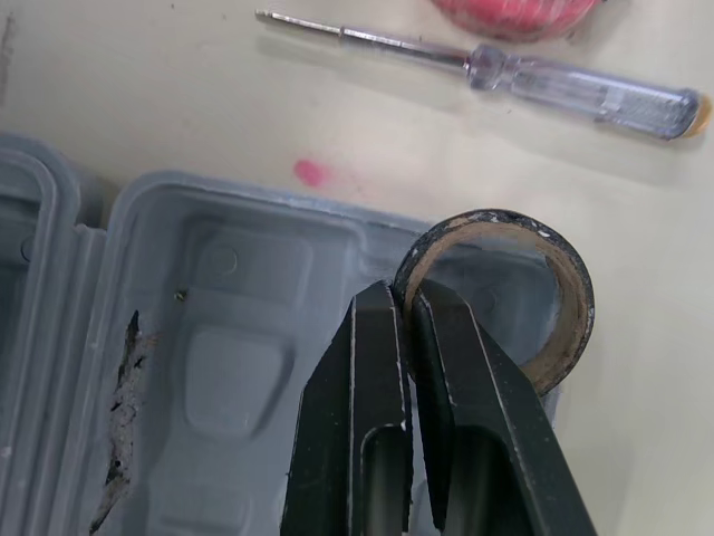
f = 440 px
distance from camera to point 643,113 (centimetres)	12.7
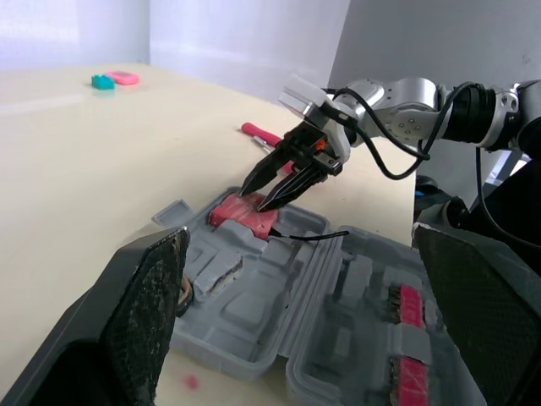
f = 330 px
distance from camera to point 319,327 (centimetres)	23.6
